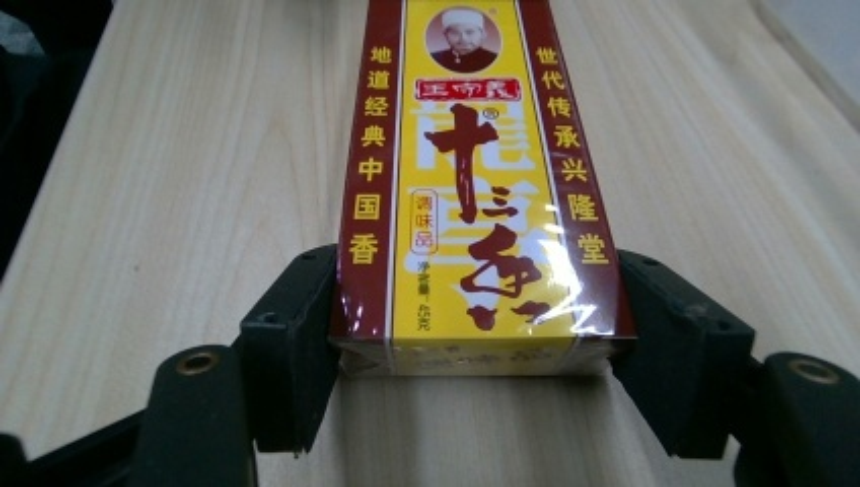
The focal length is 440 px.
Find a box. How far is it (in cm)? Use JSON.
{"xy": [481, 295], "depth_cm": 7.6}
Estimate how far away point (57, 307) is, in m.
0.113
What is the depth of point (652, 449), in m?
0.098
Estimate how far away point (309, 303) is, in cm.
6.9
